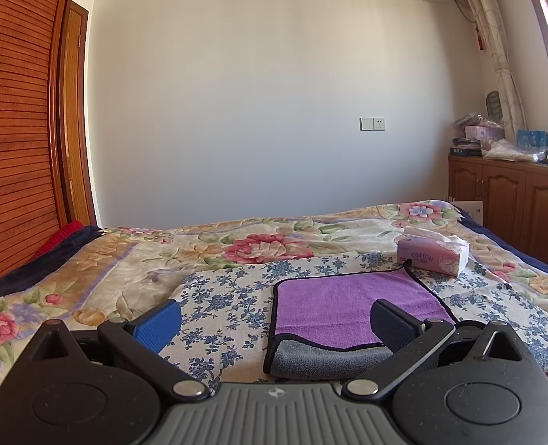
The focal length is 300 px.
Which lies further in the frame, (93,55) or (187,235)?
(93,55)

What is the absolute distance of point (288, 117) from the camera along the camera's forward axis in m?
1.803

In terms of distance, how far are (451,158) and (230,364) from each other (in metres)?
2.078

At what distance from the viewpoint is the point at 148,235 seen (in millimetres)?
1056

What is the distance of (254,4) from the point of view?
1602 mm

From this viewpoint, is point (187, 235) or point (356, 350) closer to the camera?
point (356, 350)

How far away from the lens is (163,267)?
79.9cm

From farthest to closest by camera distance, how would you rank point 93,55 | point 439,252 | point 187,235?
point 93,55
point 187,235
point 439,252

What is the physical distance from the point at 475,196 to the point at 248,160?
1.504 meters

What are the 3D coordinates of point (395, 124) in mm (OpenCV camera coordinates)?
(825, -676, 1812)

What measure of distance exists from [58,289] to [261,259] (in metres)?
0.557

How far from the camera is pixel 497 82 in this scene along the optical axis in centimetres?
136.0

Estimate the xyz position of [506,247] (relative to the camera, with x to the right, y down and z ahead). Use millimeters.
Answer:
(738, 72, 718)

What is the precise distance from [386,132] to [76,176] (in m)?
2.123

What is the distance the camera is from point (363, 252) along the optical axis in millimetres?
754

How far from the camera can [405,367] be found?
0.065 metres

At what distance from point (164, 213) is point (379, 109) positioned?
5.332 ft

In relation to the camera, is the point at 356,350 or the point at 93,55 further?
the point at 93,55

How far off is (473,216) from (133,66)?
8.133 ft

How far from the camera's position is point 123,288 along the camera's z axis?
0.648 meters

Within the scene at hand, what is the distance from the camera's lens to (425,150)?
1.848 meters

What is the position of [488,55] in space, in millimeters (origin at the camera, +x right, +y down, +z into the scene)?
(1602, -1287, 1503)

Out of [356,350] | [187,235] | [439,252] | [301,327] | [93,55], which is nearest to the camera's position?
[356,350]
